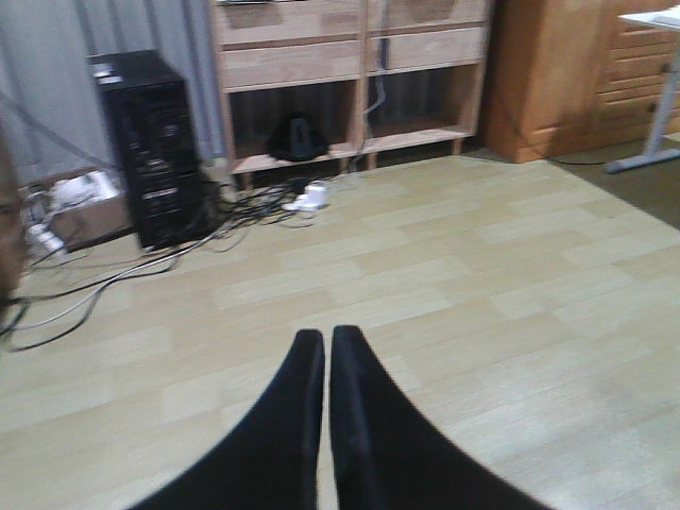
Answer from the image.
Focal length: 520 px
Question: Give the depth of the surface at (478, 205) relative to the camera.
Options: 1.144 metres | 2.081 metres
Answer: 2.081 metres

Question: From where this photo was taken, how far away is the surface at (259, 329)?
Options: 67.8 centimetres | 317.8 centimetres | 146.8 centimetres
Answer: 146.8 centimetres

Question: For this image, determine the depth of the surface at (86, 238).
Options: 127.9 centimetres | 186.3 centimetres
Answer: 186.3 centimetres

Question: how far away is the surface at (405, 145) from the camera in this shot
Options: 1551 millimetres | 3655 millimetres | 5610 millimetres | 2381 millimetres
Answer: 2381 millimetres

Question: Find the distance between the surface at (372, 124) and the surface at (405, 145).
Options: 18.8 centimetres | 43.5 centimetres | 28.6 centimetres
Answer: 28.6 centimetres

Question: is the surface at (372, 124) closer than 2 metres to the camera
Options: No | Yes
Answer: No

